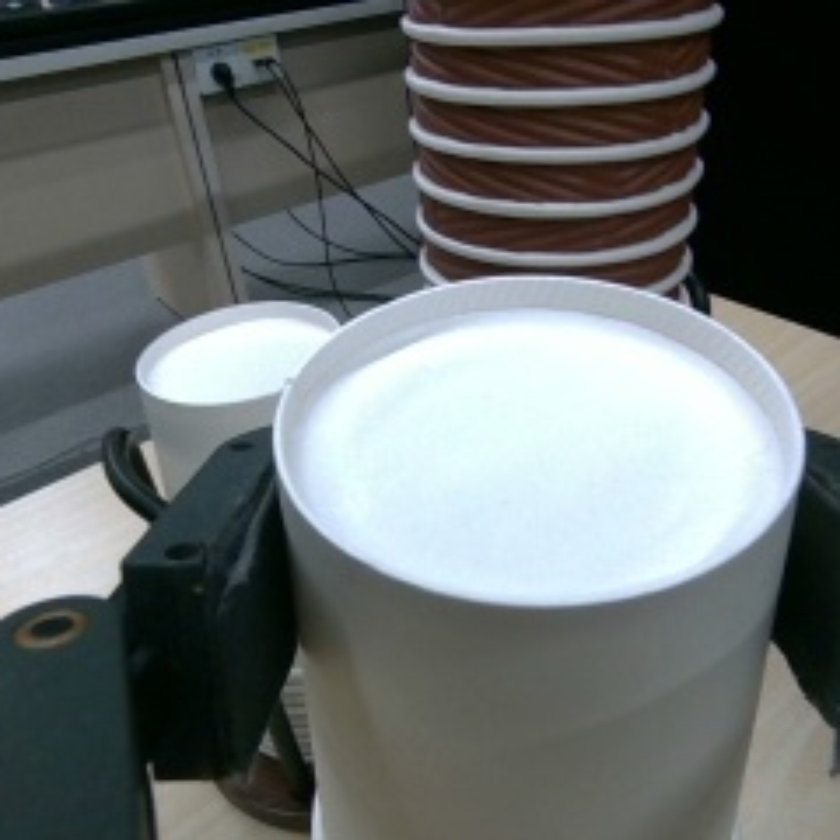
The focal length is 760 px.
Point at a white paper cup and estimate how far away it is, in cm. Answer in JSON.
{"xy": [540, 435], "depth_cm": 8.7}
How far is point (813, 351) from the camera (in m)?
0.455
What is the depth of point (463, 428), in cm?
8.9
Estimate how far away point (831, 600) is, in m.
0.081
